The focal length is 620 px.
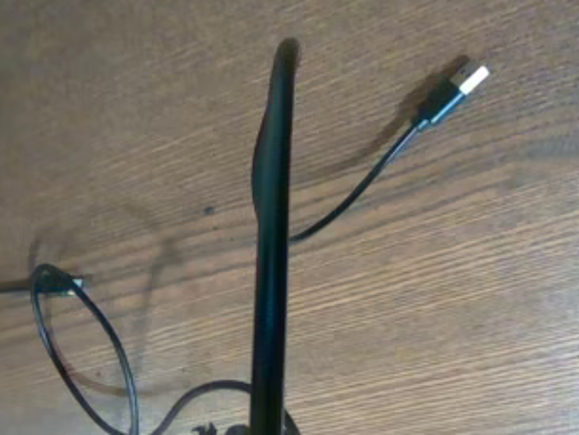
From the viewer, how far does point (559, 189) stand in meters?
0.255

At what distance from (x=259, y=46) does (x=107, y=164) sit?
96mm

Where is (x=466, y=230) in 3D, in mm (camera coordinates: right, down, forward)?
(75, 6, 267)

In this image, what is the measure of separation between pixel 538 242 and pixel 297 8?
0.470 ft

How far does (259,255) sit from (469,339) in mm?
101

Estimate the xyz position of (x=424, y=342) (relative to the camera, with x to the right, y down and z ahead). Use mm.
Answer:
(60, 56, 278)

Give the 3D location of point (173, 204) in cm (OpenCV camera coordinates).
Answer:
(-5.7, -0.6, 30.0)

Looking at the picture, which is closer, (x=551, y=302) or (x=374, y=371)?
(x=551, y=302)

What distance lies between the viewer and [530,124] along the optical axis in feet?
0.834

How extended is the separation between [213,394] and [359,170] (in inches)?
5.29

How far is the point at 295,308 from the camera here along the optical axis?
0.291 m

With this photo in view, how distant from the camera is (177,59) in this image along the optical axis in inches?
11.39

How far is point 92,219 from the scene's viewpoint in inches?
12.32

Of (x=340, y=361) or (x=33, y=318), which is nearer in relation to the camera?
(x=340, y=361)

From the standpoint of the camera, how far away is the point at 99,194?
310 mm

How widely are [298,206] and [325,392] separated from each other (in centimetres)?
9.0

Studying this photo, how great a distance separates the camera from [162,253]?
305 mm

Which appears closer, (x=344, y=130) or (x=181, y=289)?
(x=344, y=130)

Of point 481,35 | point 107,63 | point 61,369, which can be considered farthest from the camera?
point 61,369

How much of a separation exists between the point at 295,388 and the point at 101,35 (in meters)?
0.195

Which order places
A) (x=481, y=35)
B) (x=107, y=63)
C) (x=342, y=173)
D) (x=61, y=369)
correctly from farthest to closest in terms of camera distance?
1. (x=61, y=369)
2. (x=107, y=63)
3. (x=342, y=173)
4. (x=481, y=35)

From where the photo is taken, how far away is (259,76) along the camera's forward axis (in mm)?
281

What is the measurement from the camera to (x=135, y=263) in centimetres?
31.0
